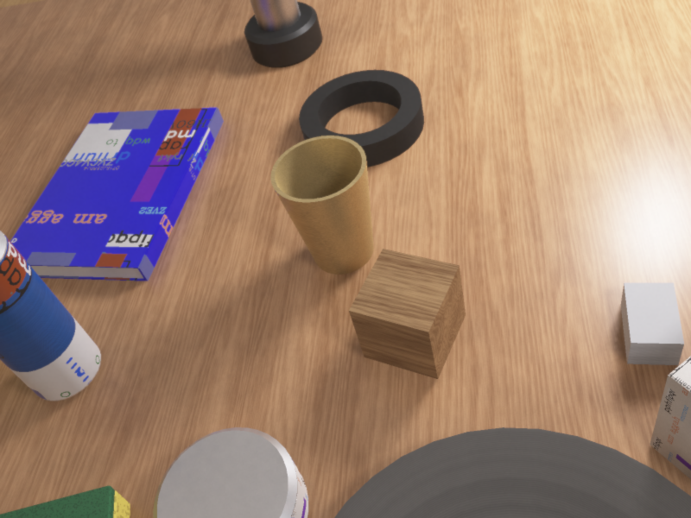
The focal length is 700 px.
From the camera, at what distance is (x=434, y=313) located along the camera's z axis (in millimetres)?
420

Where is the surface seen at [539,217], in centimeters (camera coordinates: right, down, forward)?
(14.6, -3.2, 52.5)

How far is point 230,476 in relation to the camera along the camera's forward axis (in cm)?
39.8

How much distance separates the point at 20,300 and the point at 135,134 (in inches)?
11.18

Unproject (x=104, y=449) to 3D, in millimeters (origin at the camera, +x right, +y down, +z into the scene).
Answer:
(-162, 128, 468)

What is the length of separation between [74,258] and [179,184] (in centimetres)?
10.8

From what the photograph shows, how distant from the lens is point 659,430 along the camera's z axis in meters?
0.377

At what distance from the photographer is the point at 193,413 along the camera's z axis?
47.3 cm

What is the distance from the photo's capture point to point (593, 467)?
37.5 cm

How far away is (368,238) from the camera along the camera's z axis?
0.515 meters

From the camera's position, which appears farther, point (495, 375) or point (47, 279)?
point (47, 279)

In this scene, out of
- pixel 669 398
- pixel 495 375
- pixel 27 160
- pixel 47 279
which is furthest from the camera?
pixel 27 160

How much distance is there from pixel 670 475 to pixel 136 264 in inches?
15.86

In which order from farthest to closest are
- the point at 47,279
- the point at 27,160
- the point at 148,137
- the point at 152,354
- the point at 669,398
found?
the point at 27,160 > the point at 148,137 > the point at 47,279 > the point at 152,354 > the point at 669,398

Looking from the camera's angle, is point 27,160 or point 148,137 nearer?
point 148,137

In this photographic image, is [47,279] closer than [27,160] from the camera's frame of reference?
Yes

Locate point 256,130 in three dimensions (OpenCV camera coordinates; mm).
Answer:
(-85, -123, 669)

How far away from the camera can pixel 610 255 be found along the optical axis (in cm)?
48.8

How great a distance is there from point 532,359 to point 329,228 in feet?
0.525

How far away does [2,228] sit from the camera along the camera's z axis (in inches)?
25.61

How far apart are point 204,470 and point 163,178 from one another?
30.3cm

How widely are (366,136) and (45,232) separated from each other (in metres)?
0.291

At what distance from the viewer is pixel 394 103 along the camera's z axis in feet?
2.121
